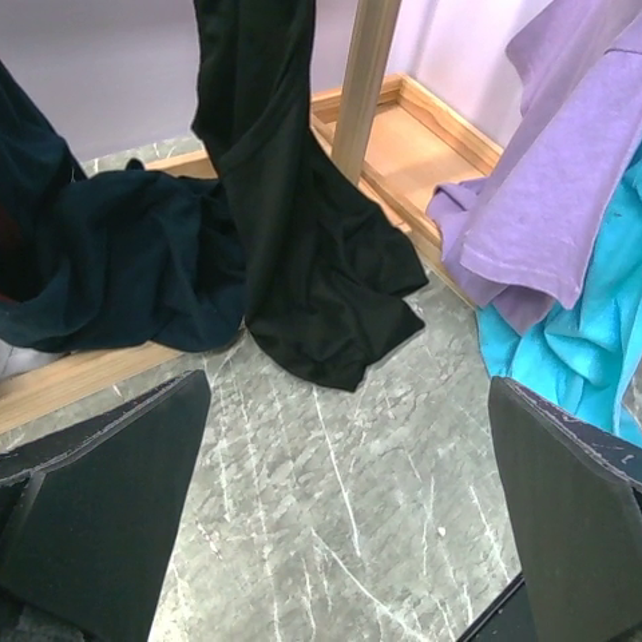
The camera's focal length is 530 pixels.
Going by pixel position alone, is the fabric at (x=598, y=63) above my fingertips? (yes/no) yes
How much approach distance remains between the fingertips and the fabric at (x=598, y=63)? about 9.8 inches
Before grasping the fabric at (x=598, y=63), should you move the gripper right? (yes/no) yes
